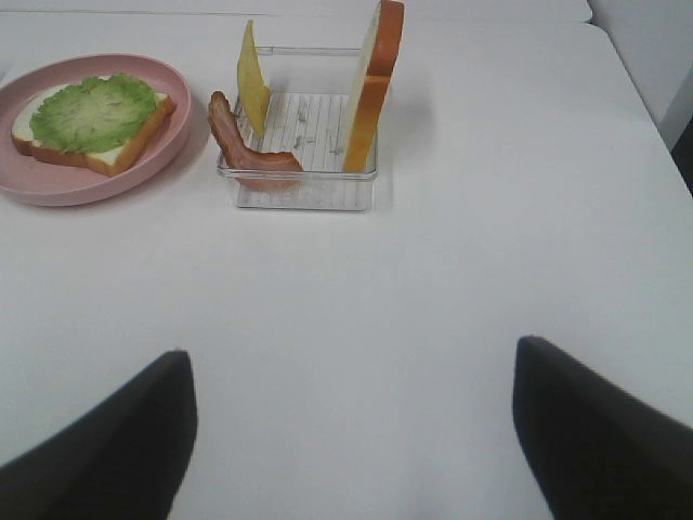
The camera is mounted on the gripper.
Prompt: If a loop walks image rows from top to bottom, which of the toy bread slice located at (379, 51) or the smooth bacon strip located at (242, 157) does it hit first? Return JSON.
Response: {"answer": "the toy bread slice"}

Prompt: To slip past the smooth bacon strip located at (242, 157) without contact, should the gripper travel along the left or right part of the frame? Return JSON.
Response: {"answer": "right"}

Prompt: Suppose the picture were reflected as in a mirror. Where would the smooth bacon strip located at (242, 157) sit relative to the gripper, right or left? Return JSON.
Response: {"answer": "right"}

